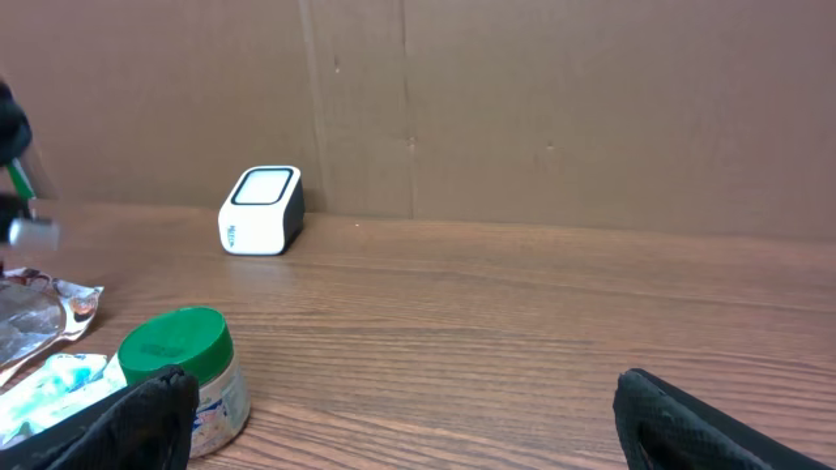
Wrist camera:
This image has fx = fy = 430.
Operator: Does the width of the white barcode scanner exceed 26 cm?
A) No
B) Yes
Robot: A
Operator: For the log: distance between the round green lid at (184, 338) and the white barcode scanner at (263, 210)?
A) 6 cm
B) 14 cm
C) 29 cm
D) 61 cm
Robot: C
